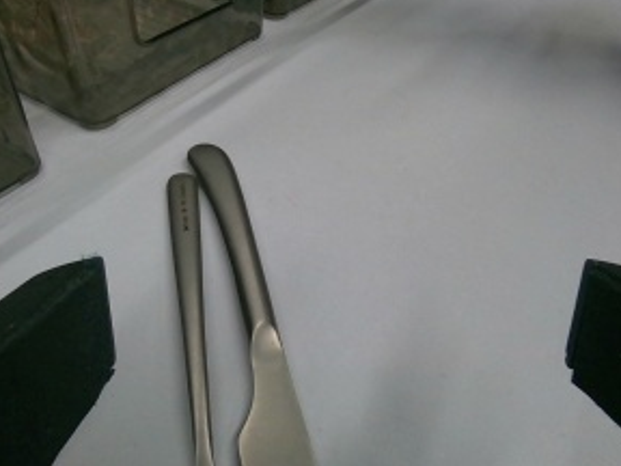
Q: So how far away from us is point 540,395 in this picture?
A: approximately 158 mm
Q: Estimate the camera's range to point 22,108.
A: approximately 186 mm
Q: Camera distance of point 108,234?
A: approximately 187 mm
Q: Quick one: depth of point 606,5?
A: approximately 446 mm
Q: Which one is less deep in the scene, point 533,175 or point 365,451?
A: point 365,451
